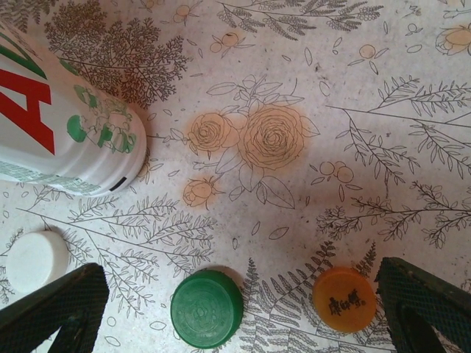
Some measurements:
(1) If the camera were rotated 180 degrees about its viewing axis, would the orange cap at (x=344, y=299) appear to the right of the gripper? Answer in JSON.
Solution: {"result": "no"}
(2) If you're looking at the white cap at (x=35, y=258) in the image and want to look at the dark green cap at (x=207, y=307) next, which way do you shift your gaze, right or left? Answer in JSON.
Solution: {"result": "right"}
(3) Gust hitting the orange cap at (x=344, y=299) on its outward-facing side: would it move right or left in the photo? Answer in JSON.
Solution: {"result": "left"}
(4) Which way should the white cap at (x=35, y=258) be pushed to move it toward the middle of the photo, left or right? Answer in JSON.
Solution: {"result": "right"}
